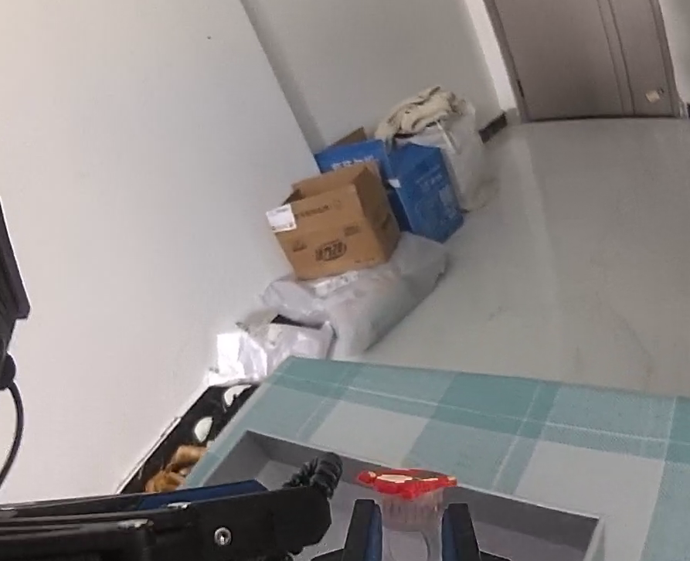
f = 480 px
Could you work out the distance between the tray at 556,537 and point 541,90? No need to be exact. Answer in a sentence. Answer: My estimate is 251 cm.
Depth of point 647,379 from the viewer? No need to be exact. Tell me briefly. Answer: Roughly 70 cm.
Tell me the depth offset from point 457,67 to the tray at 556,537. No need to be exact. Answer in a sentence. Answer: I'd say -189 cm.
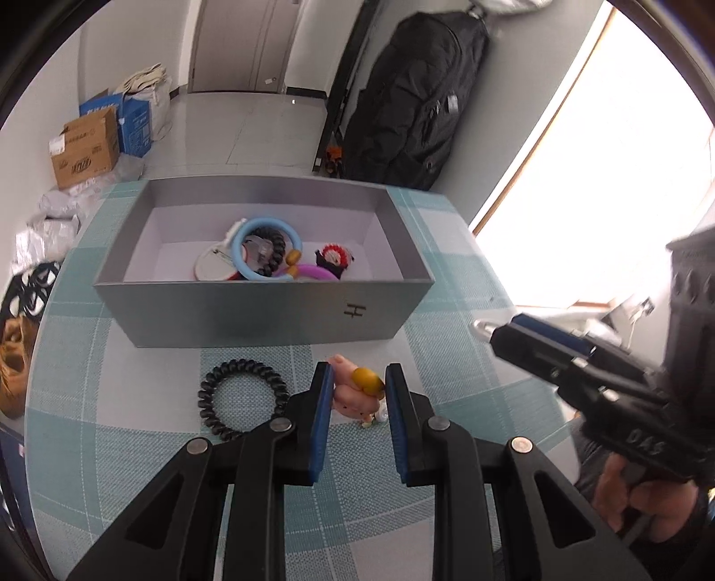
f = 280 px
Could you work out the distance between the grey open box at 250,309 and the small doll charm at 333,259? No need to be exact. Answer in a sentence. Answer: My estimate is 9 cm.
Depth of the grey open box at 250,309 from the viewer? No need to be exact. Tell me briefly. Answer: Roughly 13 cm.
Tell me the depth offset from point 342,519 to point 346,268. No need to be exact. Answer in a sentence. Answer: I'd say 10 cm.
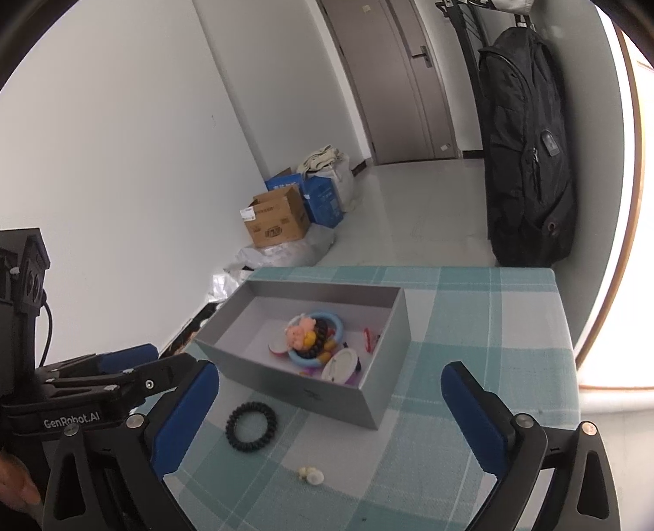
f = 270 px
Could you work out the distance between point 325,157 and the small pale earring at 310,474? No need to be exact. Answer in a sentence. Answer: My estimate is 150 cm.
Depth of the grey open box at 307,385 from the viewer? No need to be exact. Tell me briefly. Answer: Roughly 16 cm.
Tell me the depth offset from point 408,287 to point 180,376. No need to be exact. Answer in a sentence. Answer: I'd say -17 cm.
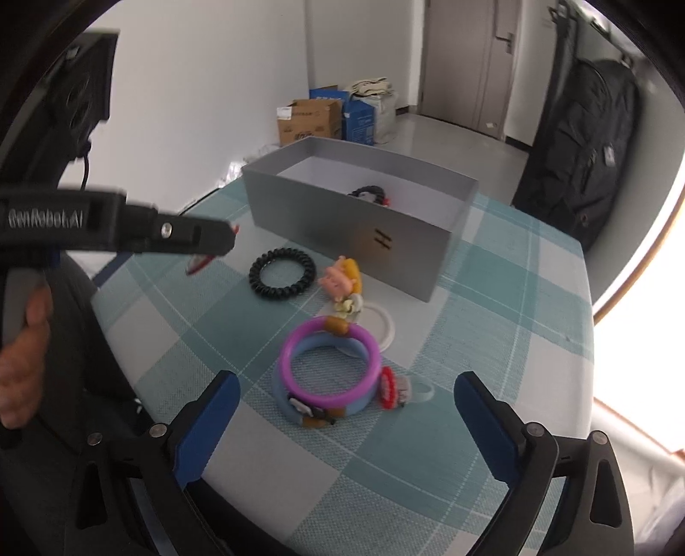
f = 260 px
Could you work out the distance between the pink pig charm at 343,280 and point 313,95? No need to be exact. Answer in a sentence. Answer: My estimate is 141 cm.
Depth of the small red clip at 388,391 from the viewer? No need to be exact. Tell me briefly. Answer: Roughly 13 cm.
